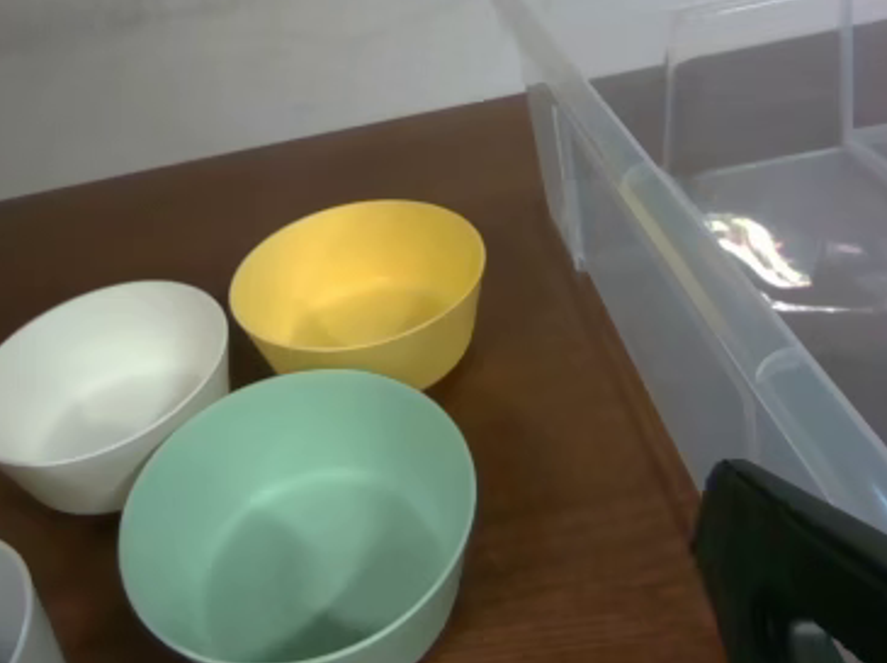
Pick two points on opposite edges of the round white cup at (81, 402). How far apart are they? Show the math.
Actual span ≈ 11.6 cm
Edges: (14, 477), (187, 287)
Span in the image = √((187 − 14)² + (477 − 287)²) = 257 px
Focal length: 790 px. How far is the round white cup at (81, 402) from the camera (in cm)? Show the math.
Depth = focal length × actual span ÷ span in the image = 790 × 11.6 ÷ 257 = 35.7 cm
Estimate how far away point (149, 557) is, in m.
0.264
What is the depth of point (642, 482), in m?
0.291
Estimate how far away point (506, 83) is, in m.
0.614
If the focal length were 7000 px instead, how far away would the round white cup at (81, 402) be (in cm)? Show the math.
Depth = focal length × actual span ÷ span in the image = 7000 × 11.6 ÷ 257 = 316.0 cm
